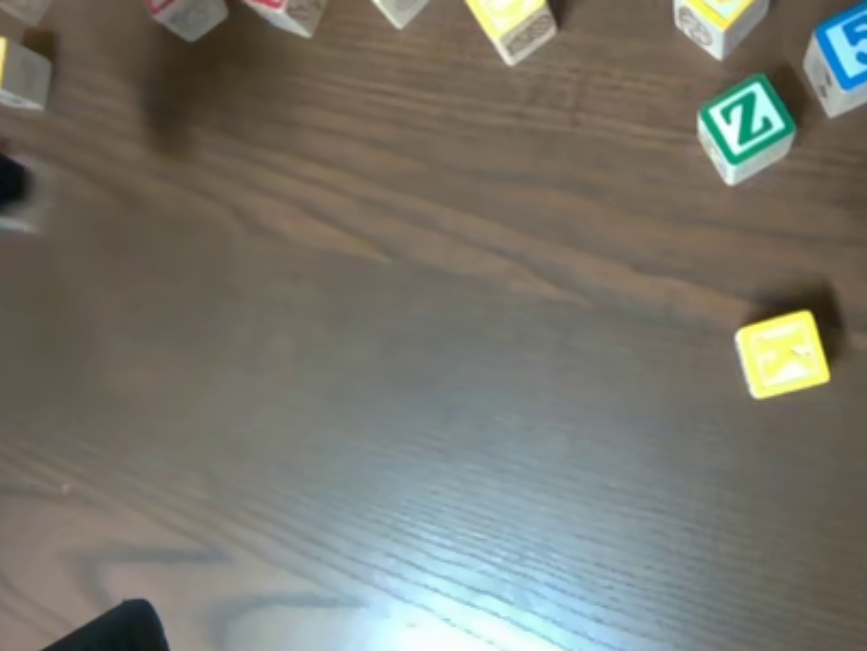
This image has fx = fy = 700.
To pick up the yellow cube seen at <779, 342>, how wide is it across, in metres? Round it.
0.03 metres
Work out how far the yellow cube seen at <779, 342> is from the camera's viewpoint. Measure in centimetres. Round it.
29 centimetres
